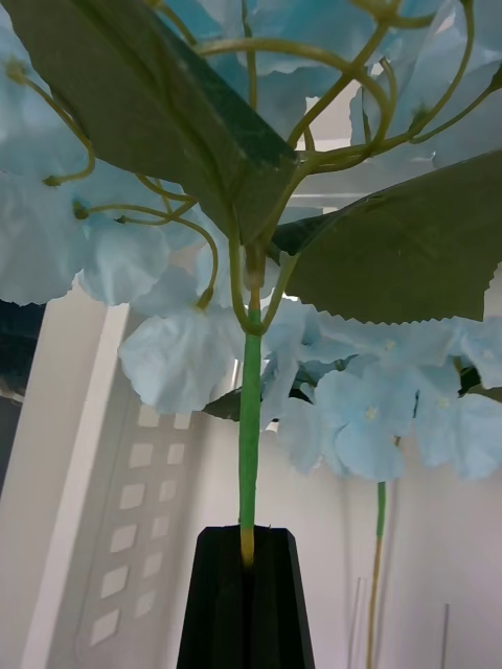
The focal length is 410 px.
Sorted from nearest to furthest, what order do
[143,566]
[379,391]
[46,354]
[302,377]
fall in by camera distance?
[379,391] < [302,377] < [143,566] < [46,354]

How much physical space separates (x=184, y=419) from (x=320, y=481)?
4.17 inches

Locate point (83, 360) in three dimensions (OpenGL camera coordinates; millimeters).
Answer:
(-153, -23, -378)

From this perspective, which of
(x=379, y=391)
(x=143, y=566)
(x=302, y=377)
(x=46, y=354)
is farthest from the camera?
(x=46, y=354)

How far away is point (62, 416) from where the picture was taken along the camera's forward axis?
37.1cm

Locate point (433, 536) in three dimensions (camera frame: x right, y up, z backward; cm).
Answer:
(11.5, -12.6, -25.3)

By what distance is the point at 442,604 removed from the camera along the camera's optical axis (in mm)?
243

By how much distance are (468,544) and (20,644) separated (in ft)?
1.158

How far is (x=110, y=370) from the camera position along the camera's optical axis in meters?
0.236

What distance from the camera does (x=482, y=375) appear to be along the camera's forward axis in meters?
0.182

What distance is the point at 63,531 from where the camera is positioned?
22.1 cm

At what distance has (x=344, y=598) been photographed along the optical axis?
26.1 cm

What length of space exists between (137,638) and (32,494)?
0.529 feet

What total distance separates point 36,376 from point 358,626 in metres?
0.338

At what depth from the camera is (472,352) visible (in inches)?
7.33

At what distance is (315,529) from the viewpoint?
27.7 cm

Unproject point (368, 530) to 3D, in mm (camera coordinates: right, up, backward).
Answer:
(78, -128, -266)

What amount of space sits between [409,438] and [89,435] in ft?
0.657

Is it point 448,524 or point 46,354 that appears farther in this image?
point 46,354

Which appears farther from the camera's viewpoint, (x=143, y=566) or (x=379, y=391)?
(x=143, y=566)

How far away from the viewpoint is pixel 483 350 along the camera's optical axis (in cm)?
18.9

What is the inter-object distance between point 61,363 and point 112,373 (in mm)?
180

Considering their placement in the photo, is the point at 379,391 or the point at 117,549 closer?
the point at 379,391
